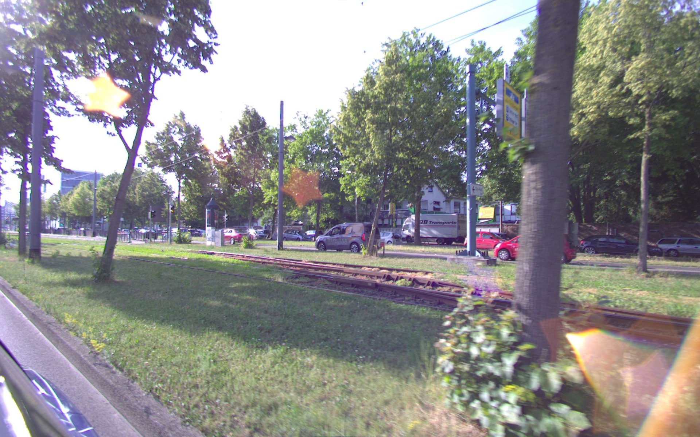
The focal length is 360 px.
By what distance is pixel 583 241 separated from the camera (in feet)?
53.1

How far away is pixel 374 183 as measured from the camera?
98.3 ft

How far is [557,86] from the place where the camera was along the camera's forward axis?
6.92 ft

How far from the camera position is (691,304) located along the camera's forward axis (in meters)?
5.97

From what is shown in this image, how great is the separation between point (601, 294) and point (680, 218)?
3113cm

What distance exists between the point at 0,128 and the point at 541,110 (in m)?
18.6

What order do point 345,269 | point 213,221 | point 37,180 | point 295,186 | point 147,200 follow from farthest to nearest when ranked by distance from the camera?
1. point 147,200
2. point 213,221
3. point 295,186
4. point 37,180
5. point 345,269

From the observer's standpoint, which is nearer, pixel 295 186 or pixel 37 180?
pixel 37 180

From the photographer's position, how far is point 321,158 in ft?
127

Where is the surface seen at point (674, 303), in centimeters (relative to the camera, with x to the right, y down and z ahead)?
(559, 143, 616)

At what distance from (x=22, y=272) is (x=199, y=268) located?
4.57 metres

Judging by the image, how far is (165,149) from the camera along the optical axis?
97.2 feet

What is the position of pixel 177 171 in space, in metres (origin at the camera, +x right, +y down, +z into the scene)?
(-12.84, -3.44, 27.89)

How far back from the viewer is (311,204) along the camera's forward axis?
158ft

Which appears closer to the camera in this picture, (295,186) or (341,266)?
(341,266)

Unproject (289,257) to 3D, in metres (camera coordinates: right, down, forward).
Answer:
(-2.62, 1.87, 17.33)

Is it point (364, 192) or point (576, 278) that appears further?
point (364, 192)

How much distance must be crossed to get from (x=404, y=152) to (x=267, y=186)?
27.1m

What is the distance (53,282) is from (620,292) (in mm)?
12256

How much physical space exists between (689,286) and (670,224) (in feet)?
88.6

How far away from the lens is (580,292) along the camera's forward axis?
300 inches

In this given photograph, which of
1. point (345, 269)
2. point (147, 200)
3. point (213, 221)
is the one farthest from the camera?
point (147, 200)

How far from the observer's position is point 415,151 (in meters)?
16.5
